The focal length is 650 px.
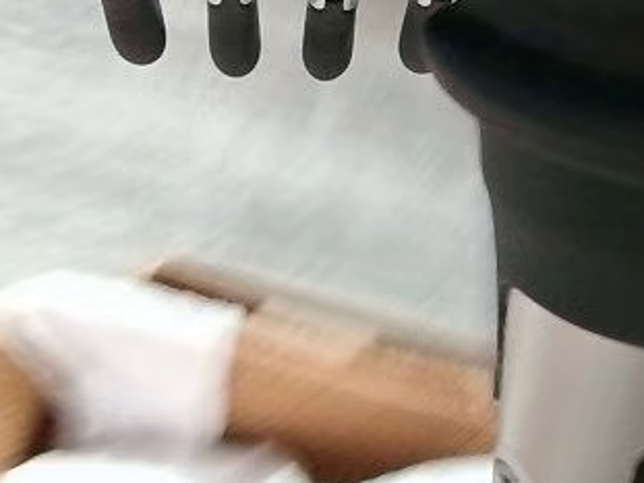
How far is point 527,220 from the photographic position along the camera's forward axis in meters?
0.08

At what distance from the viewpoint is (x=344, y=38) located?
0.644ft

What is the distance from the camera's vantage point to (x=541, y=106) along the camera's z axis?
6.5cm

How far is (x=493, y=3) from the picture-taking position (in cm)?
6.5

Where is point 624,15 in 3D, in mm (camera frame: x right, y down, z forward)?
(26, -19, 57)

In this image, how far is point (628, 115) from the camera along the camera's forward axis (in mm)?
61

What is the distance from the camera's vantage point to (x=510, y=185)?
3.06 inches

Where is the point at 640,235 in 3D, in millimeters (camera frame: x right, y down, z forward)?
(33, -1, 71)

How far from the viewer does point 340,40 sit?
19.6 cm

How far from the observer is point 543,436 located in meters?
0.09

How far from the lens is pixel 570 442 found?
0.295ft

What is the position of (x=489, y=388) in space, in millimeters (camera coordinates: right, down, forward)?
(80, 70, 325)
